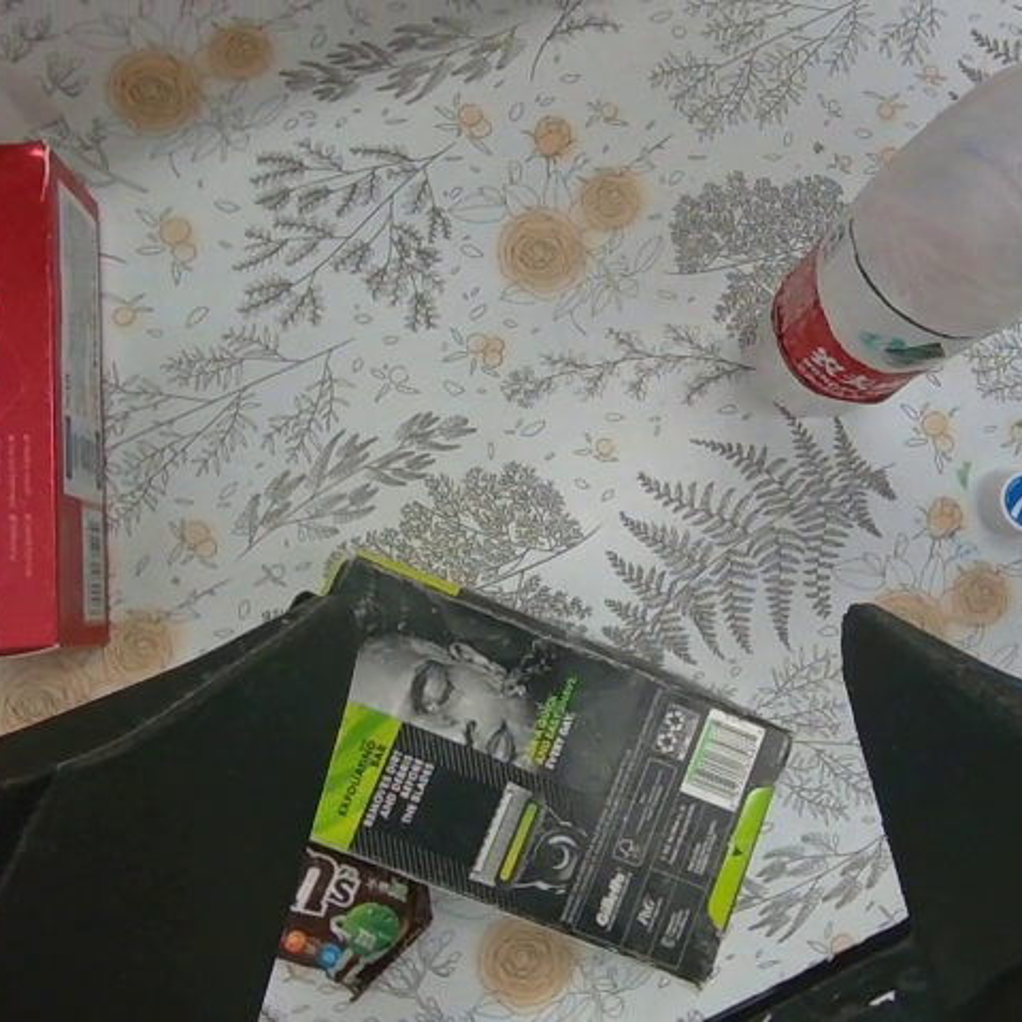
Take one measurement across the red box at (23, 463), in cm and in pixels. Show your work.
Actual span ~ 18.4 cm
Endpoints: (23, 145), (23, 650)
Apparent span = 650 - 145 = 505 px
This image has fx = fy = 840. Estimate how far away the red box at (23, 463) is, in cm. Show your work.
Depth = focal length * actual span / apparent span = 840 * 18.4 / 505 = 30.6 cm
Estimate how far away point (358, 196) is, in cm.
36.8
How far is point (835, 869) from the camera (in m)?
0.36
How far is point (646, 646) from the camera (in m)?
0.36
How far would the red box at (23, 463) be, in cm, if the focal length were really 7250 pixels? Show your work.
Depth = focal length * actual span / apparent span = 7250 * 18.4 / 505 = 264.2 cm
